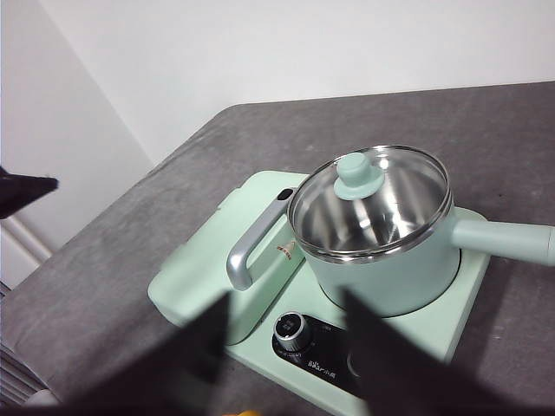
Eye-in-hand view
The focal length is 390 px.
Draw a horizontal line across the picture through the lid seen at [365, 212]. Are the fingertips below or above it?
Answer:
below
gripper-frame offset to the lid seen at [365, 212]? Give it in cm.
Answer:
7.7 cm right, 6.9 cm down, 24.2 cm forward
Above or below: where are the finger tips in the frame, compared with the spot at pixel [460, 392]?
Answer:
above
